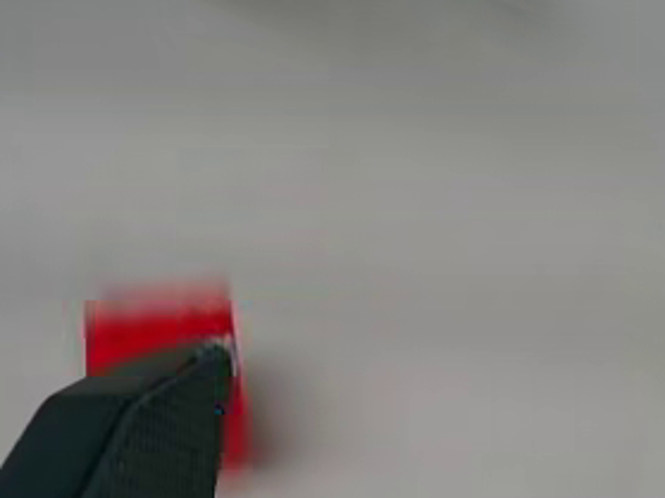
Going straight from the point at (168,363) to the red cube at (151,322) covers eleven centimetres.
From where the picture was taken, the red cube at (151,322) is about twenty centimetres away.
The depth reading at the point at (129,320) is twenty centimetres.
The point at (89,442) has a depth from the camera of seven centimetres.
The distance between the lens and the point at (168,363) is nine centimetres.
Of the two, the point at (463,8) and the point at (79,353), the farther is the point at (463,8).
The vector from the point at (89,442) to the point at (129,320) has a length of thirteen centimetres.
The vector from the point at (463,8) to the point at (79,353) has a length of seventeen centimetres.
